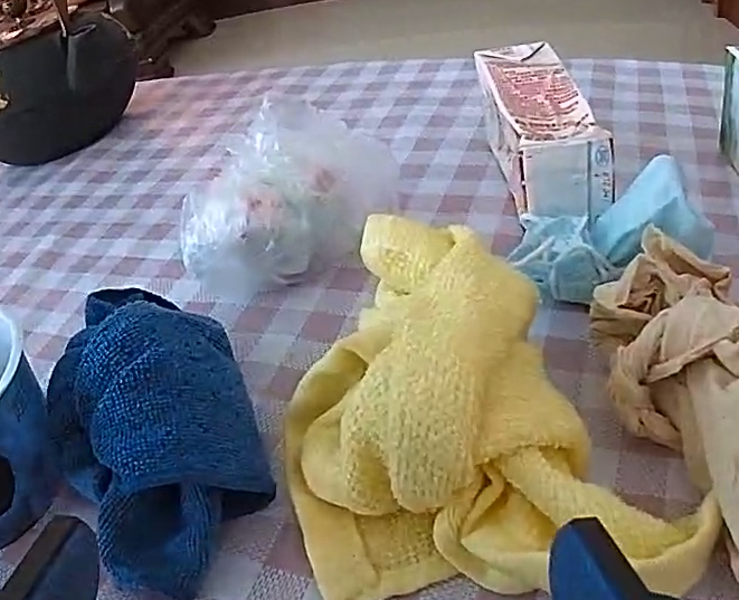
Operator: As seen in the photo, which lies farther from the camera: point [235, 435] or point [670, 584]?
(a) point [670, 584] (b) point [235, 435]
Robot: b
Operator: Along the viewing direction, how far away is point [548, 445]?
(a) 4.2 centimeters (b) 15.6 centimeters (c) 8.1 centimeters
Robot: b
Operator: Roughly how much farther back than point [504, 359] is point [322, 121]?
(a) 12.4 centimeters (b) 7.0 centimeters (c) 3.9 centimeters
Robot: a
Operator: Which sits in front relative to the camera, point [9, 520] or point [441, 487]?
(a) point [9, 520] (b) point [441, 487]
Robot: b
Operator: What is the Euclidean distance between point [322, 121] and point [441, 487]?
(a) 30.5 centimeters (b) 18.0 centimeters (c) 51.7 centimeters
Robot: b
